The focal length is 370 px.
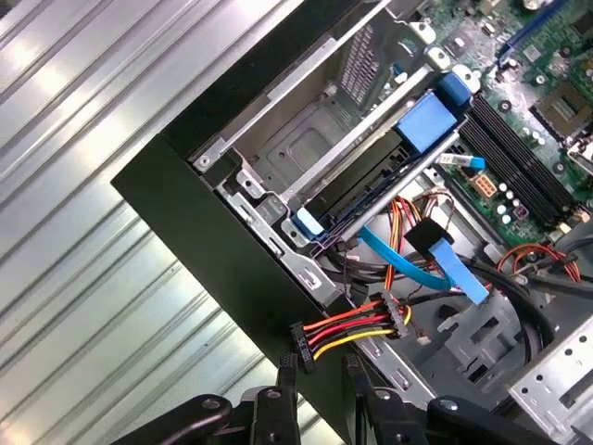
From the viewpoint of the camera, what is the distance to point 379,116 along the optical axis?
0.647 ft

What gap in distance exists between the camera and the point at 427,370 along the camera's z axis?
0.32 m

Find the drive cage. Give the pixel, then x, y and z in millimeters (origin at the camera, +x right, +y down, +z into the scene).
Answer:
(296, 148), at (0, -74, 348)

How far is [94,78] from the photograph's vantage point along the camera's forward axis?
356mm

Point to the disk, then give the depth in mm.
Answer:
(371, 175), 198 mm

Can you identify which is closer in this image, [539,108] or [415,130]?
[415,130]

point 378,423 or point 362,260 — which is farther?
point 362,260

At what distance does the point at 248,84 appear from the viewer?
0.18m

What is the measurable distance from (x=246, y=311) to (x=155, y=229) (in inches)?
2.38

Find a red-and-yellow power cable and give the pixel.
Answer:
(350, 322)

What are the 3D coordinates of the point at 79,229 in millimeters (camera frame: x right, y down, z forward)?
(-214, 2, 358)

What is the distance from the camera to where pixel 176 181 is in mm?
180

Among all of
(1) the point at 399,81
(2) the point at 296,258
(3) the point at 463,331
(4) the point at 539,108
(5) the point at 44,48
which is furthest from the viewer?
(5) the point at 44,48

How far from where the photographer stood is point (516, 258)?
0.32 meters

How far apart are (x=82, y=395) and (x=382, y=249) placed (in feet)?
1.08

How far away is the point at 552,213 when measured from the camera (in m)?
0.33

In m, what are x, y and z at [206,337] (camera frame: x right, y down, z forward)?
(-0.088, 0.108, 0.356)

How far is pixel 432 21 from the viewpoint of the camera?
331mm

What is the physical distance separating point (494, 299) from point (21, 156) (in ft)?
1.48

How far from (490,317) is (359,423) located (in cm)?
22.2
